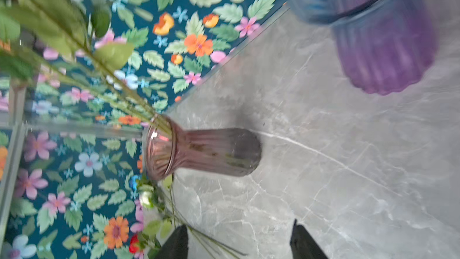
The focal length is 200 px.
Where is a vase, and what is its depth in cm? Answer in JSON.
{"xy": [222, 151], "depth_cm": 36.5}
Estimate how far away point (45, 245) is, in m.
0.64
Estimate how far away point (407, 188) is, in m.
0.26
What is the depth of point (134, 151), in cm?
93.4
